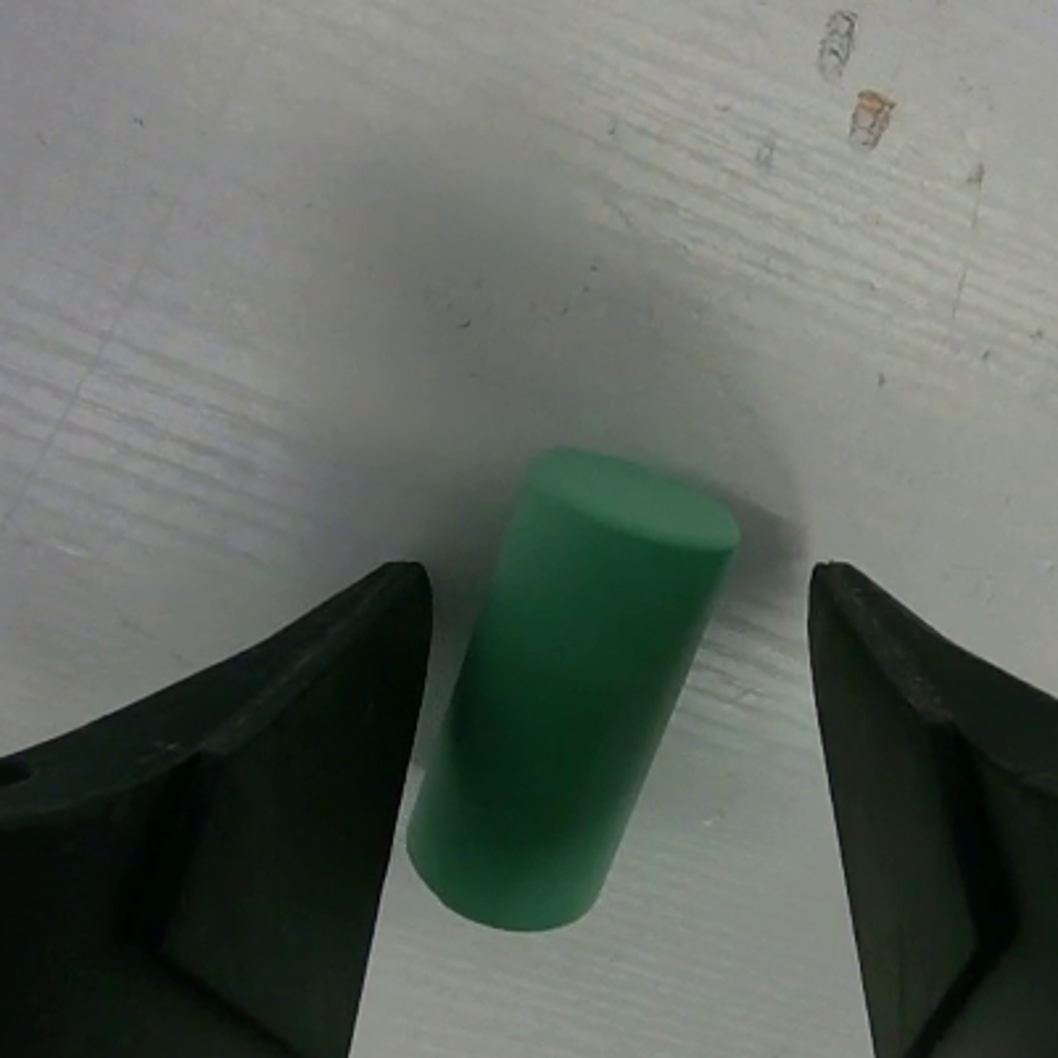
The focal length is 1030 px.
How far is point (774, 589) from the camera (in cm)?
16.0
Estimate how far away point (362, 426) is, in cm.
14.3
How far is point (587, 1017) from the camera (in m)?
0.18
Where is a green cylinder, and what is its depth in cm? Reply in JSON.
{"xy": [573, 697], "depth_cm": 13.1}
